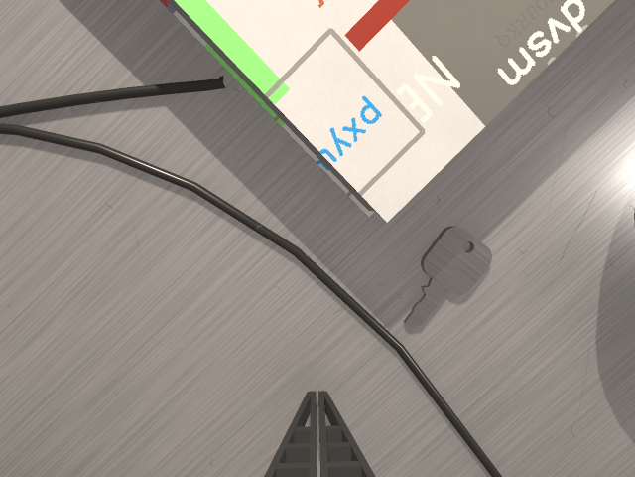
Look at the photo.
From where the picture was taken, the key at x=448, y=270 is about 12 cm away.
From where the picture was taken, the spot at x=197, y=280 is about 12 cm away.
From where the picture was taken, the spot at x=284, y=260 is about 12 cm away.
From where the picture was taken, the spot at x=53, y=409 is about 13 cm away.
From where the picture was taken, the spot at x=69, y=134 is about 12 cm away.
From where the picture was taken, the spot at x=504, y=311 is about 13 cm away.
